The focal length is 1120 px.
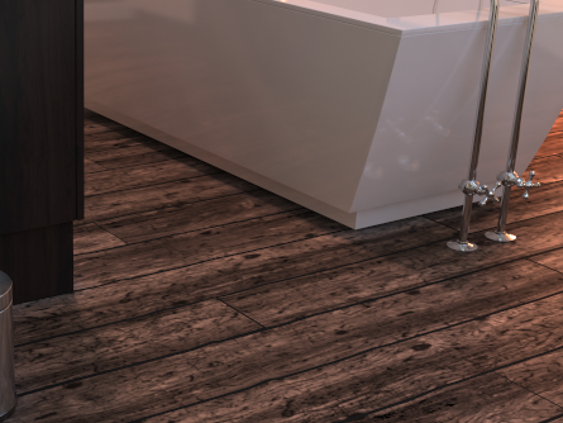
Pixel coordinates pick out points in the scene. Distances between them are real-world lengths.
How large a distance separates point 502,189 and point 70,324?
1.37m

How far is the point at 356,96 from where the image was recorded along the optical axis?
307cm

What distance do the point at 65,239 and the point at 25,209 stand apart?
16cm

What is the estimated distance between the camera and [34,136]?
8.49 ft

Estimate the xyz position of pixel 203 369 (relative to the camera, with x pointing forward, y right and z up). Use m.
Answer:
(2.50, -0.18, -0.35)

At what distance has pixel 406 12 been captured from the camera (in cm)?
384

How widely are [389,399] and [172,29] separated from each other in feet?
5.69

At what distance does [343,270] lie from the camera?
3.08m

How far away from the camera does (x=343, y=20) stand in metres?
3.05

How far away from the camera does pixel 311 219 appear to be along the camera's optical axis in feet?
11.3

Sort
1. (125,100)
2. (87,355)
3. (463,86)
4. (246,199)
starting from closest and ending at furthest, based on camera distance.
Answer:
(87,355) → (463,86) → (246,199) → (125,100)

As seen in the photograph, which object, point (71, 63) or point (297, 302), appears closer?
point (71, 63)

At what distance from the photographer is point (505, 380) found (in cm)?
255

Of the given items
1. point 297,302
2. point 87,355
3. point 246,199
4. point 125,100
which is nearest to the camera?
point 87,355

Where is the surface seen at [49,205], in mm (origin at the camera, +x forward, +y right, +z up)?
(2682, -561, 13)

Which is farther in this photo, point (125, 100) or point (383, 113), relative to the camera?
point (125, 100)

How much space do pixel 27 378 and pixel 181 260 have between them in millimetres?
767

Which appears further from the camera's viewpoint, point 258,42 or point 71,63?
point 258,42

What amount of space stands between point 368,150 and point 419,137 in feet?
0.59

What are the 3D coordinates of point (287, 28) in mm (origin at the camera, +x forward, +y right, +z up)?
(3238, 17, 526)

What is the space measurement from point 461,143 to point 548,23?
0.41 meters

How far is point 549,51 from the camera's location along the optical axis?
331 cm

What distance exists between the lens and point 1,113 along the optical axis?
8.24 ft
